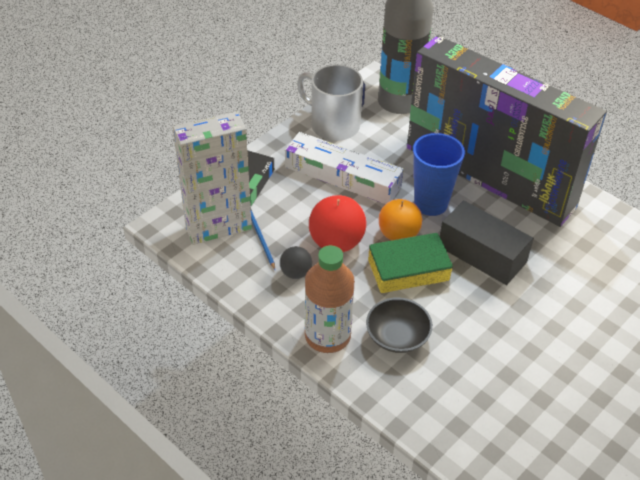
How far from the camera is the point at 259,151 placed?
1517 millimetres

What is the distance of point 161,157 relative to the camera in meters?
2.511

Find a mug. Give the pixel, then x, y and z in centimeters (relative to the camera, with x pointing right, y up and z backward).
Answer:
(334,109), at (2.3, 20.6, -148.9)

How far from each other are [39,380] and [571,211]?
2.630 ft

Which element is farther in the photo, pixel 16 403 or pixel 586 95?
pixel 586 95

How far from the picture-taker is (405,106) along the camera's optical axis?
5.162 ft

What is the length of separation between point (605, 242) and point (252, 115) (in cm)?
142.5

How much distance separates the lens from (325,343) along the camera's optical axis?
1.235 m

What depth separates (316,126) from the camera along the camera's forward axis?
1.535m

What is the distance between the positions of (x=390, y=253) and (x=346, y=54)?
1.608m

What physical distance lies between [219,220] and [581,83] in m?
1.718

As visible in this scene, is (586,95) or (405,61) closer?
(405,61)

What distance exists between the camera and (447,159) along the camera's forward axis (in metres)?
1.406

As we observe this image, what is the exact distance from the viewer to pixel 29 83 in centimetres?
271.3

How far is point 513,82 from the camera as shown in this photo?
1.342 meters

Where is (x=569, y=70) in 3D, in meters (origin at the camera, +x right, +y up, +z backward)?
(0.739, 0.502, -2.796)

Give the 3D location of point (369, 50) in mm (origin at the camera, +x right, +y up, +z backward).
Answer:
(149, 571, -2846)

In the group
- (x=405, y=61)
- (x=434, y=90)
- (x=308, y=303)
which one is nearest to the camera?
(x=308, y=303)
